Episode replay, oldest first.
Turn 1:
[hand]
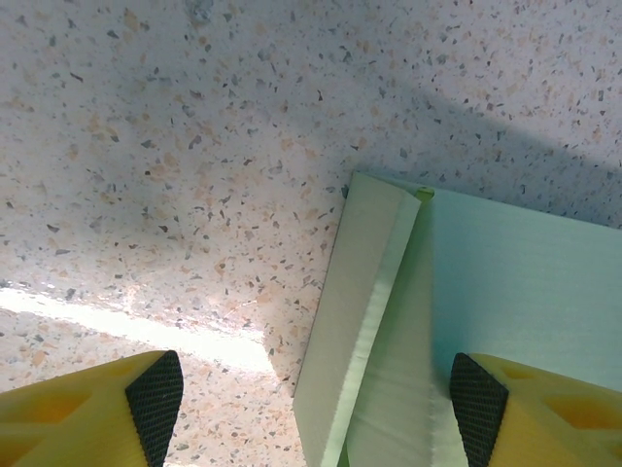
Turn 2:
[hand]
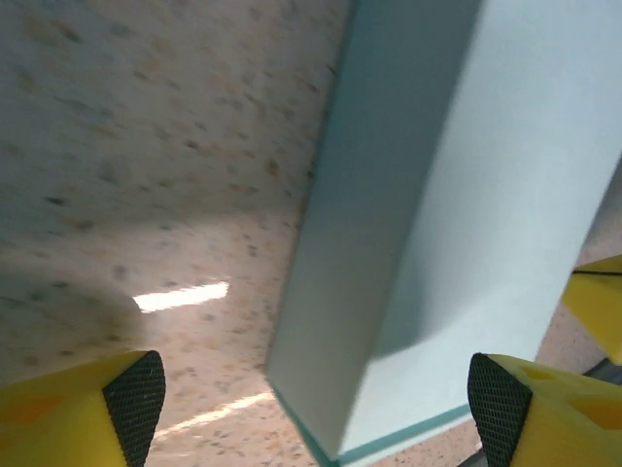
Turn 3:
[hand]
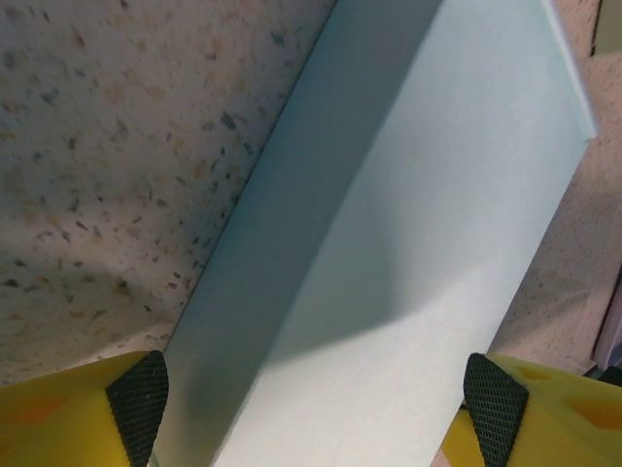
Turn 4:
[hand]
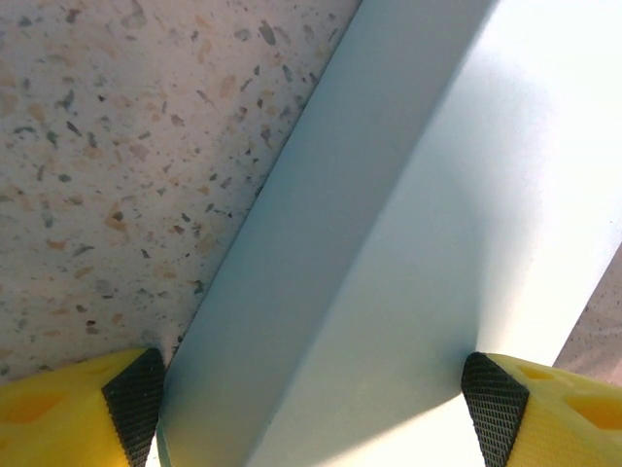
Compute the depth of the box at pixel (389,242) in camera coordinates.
68 mm

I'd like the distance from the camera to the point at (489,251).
83 mm

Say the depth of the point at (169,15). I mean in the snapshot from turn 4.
72 mm

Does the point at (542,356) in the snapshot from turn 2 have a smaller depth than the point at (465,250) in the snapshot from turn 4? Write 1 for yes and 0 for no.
0

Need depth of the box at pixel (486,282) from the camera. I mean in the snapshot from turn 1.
106 mm

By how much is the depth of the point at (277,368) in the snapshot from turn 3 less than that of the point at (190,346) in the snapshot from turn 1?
57 mm

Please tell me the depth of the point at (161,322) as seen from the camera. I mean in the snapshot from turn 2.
102 mm

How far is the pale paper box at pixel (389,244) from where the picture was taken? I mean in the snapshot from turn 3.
83 mm

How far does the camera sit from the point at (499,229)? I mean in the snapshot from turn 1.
110 mm

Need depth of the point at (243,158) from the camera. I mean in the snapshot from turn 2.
99 mm

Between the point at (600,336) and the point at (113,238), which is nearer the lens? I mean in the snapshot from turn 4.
the point at (113,238)

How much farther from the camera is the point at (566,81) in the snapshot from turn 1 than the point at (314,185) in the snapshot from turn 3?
72 mm

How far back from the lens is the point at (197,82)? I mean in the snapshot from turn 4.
79 mm

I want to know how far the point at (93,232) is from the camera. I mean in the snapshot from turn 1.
115 mm

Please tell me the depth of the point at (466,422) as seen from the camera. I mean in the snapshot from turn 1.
85 mm

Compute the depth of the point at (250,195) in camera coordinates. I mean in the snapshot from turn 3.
105 mm

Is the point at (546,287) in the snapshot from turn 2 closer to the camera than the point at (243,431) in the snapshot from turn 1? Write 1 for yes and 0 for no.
1

